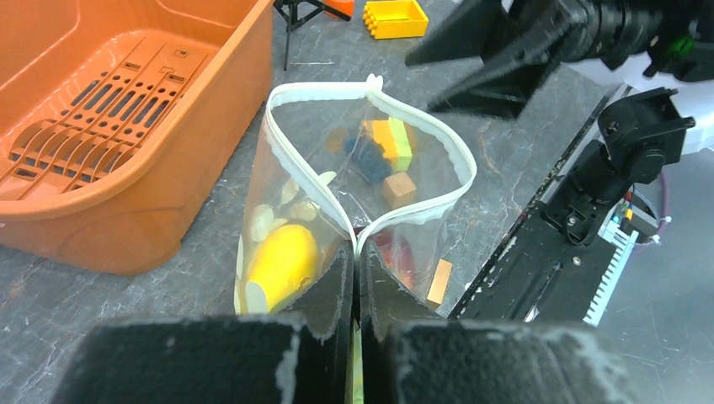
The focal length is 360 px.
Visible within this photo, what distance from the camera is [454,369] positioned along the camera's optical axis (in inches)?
1.19

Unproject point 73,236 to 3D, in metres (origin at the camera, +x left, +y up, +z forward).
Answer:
(0.212, -0.024, 0.264)

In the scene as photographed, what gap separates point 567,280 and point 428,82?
0.360m

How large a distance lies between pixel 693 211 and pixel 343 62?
0.569 metres

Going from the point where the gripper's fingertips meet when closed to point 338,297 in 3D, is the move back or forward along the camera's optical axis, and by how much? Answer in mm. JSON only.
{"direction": "back", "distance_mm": 62}

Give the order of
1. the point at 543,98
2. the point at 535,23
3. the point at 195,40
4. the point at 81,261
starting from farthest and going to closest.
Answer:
the point at 543,98 → the point at 195,40 → the point at 81,261 → the point at 535,23

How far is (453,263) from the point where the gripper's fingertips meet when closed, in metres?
0.301

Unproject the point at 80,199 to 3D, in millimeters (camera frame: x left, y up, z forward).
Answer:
(176, 3, 224)

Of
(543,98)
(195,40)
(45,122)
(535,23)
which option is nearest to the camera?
(535,23)

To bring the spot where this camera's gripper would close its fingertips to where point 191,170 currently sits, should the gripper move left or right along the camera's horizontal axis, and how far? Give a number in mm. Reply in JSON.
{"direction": "left", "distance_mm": 156}

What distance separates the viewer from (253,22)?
1.131 ft

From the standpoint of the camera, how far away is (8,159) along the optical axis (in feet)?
1.281

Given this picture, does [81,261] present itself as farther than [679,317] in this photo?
No

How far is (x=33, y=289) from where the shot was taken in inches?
13.65

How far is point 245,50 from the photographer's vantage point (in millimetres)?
359

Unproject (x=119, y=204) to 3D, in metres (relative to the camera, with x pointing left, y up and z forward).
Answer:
(0.174, -0.001, 0.258)

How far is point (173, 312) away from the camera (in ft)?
1.159

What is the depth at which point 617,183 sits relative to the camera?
1.484 ft

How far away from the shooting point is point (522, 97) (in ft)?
0.969

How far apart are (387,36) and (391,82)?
4.45 inches

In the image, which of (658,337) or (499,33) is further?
(658,337)

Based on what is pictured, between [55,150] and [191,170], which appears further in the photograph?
[55,150]

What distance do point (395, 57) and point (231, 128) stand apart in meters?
0.337

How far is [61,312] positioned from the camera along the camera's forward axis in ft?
1.114

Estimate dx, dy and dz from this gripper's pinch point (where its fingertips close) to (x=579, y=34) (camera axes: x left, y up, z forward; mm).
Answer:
(-154, 136, 103)

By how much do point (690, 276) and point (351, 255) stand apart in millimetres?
545

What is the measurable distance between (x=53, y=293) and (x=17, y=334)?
40 millimetres
